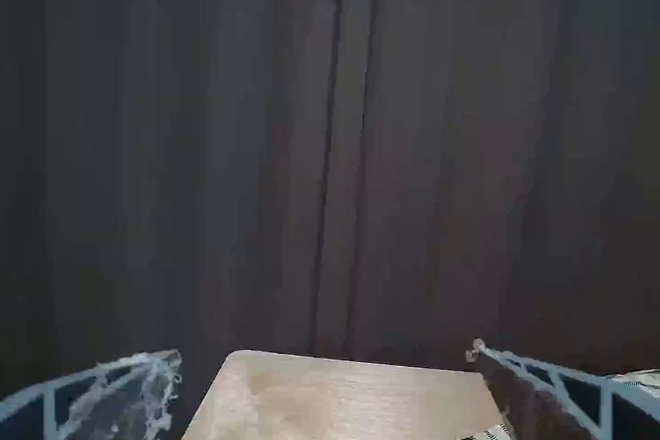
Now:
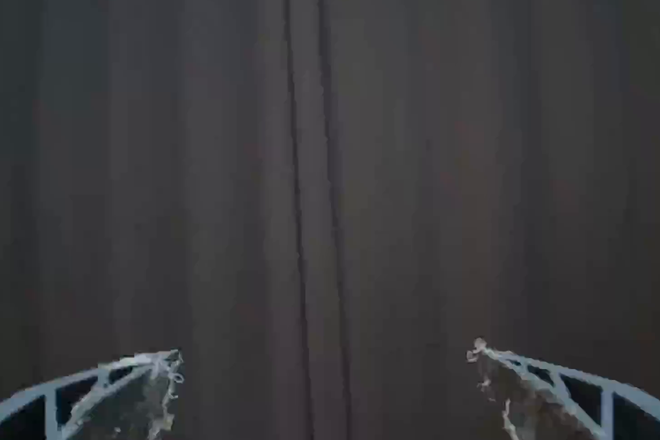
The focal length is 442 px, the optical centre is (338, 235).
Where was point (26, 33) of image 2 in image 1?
out of view
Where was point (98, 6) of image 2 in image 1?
out of view
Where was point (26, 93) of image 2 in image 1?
out of view
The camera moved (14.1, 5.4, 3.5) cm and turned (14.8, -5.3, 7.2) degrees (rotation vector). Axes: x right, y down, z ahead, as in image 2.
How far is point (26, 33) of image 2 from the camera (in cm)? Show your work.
In image 1: out of view, so can't triangulate
Depth: about 106.7 cm
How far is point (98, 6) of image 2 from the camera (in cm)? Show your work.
In image 1: out of view, so can't triangulate
Depth: about 103.7 cm
